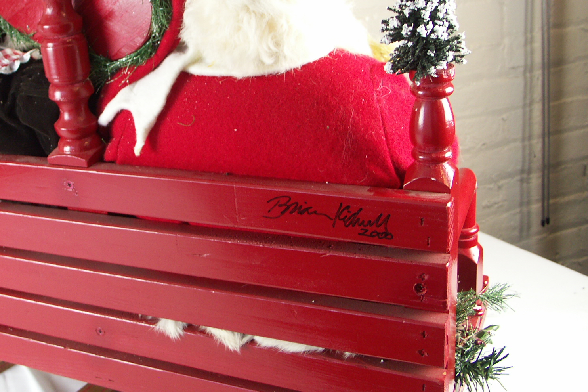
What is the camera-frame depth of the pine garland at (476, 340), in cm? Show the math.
Opposite edges: (486, 287), (483, 391)
Actual size across the view: about 9.9 cm
Apparent size = sqrt((486 - 483)^2 + (391 - 287)^2) = 104 px
Focal length: about 740 px
Depth = focal length * actual size / apparent size = 740 * 9.9 / 104 = 70.4 cm
